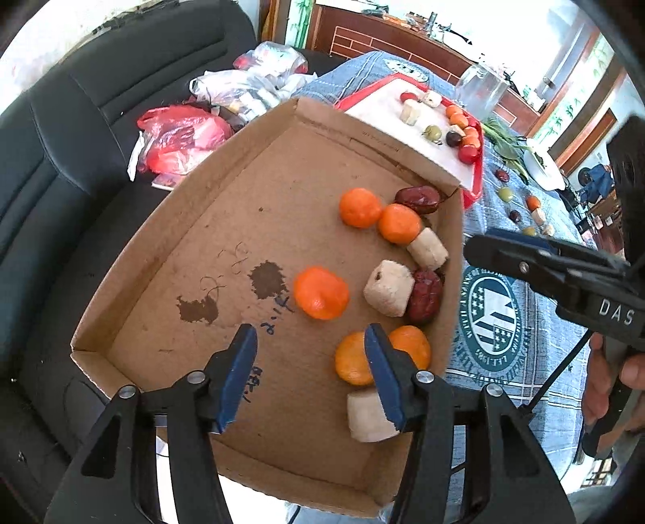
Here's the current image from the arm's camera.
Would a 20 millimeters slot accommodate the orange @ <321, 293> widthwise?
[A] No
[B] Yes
A
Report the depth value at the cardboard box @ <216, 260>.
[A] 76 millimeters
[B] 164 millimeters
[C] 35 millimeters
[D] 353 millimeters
B
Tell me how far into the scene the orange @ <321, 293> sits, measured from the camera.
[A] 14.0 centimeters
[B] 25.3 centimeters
A
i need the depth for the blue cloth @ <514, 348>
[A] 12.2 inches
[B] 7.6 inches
B
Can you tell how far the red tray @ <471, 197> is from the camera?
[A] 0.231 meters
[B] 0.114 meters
A
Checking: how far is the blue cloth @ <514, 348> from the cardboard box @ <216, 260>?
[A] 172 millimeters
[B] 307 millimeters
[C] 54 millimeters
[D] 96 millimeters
B
